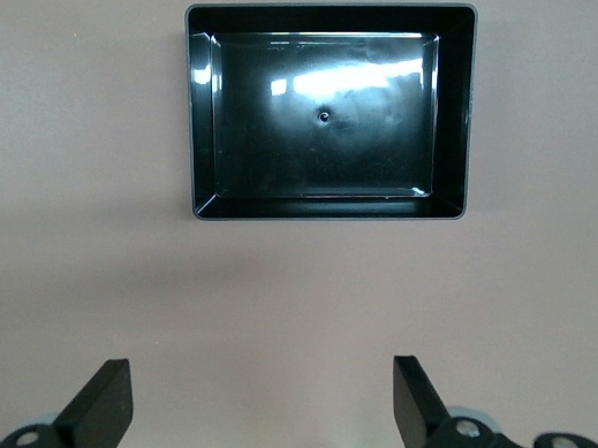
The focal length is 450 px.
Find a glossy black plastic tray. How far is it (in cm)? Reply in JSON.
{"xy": [331, 109], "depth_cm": 59.6}
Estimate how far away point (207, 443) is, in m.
0.690
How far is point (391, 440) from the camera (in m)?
0.685
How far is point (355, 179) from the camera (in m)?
0.613
